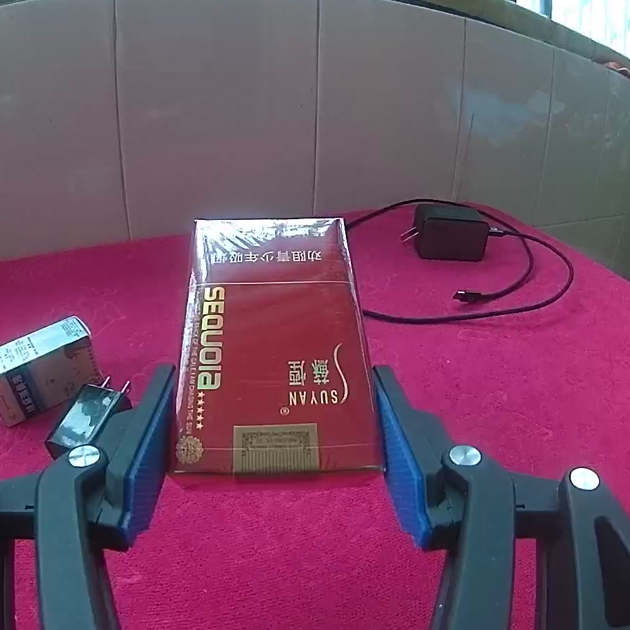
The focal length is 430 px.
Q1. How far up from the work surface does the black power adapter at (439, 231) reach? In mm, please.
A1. 41

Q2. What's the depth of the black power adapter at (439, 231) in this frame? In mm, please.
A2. 361

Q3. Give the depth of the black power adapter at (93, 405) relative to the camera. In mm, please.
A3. 189

